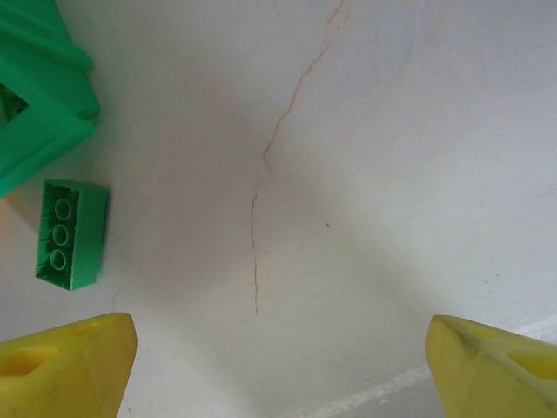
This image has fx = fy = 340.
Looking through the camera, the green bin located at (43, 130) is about 7.3 in away.
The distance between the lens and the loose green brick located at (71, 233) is 8.3 in.
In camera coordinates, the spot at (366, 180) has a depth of 6.5 in.
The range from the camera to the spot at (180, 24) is 7.7 in.
